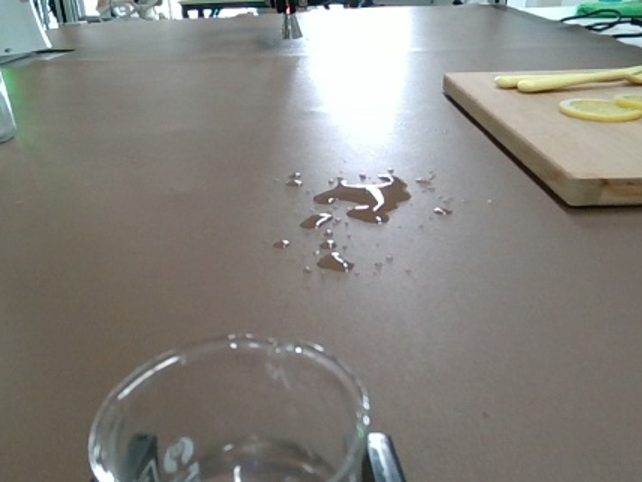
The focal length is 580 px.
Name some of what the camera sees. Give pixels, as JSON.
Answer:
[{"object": "glass", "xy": [228, 476]}]

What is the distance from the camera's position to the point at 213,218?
33.1cm

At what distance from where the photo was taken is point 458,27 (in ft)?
3.680

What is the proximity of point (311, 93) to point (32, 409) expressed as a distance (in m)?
0.500

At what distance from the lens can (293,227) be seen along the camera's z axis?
31.7 cm

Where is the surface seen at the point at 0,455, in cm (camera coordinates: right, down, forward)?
(-9.8, 6.5, 17.1)

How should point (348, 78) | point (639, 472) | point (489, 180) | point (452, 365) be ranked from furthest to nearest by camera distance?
point (348, 78), point (489, 180), point (452, 365), point (639, 472)

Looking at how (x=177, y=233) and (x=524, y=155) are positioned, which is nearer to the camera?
(x=177, y=233)

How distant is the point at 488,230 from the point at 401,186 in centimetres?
7.8

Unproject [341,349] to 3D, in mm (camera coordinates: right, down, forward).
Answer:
(7, 40, 217)

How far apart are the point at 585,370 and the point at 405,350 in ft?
0.203

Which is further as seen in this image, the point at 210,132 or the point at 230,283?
the point at 210,132

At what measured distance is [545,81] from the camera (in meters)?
0.517

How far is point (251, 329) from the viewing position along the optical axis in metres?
0.230

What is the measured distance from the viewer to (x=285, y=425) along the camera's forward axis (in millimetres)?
153

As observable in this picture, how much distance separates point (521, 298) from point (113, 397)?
17.0cm

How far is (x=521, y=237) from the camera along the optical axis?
0.297 m

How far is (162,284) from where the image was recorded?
0.265 meters
